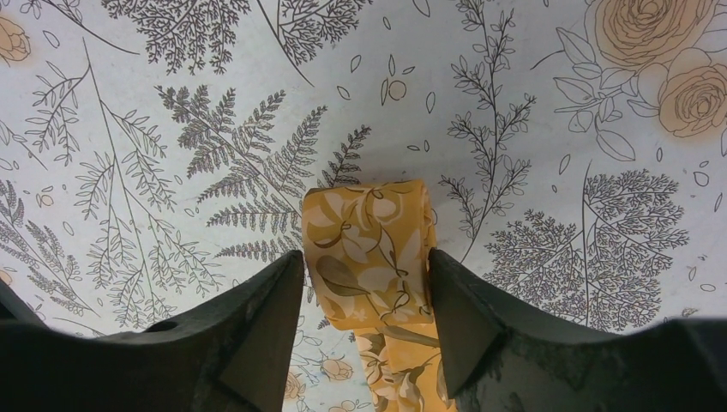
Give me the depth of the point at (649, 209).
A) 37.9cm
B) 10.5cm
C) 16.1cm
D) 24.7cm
C)
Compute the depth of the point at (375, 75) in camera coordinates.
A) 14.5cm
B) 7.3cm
A)
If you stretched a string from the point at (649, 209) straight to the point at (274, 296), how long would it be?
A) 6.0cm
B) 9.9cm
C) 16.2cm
C)
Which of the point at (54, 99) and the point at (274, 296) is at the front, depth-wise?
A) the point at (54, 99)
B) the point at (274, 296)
B)
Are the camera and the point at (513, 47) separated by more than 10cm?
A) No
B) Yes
B)
